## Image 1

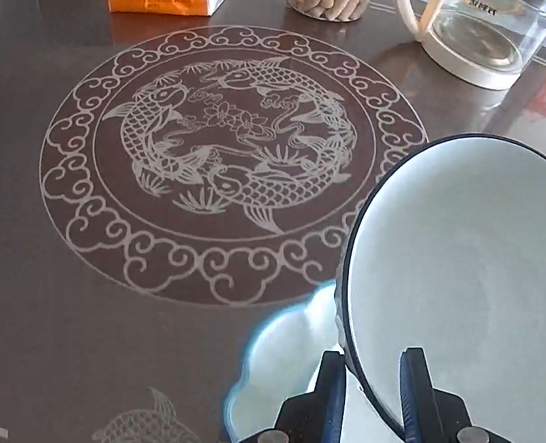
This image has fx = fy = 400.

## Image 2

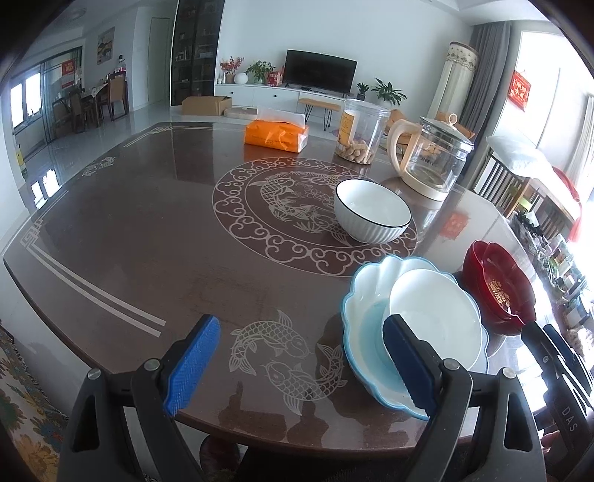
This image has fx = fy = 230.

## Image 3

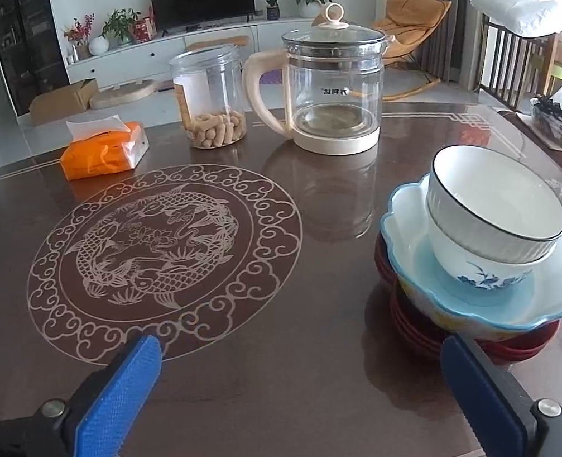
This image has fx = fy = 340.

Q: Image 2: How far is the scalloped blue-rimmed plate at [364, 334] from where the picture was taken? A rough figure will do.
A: 215 mm.
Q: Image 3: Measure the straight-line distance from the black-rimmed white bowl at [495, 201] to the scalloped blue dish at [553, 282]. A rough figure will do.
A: 84 mm.
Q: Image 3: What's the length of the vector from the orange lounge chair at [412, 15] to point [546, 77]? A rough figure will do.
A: 951 mm.
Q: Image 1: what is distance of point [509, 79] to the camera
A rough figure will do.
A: 427 mm.
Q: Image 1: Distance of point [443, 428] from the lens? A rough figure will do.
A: 72 mm.
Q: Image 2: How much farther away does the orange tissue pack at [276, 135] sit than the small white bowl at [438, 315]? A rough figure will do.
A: 287 mm.
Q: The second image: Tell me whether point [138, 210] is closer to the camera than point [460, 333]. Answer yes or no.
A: No.
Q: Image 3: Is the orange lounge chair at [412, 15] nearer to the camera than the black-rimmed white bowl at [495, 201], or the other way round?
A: The black-rimmed white bowl.
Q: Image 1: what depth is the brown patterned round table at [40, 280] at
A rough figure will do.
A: 265 mm.
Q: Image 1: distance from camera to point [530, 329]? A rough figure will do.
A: 131 mm.
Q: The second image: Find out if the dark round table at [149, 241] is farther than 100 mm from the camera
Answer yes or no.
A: Yes.
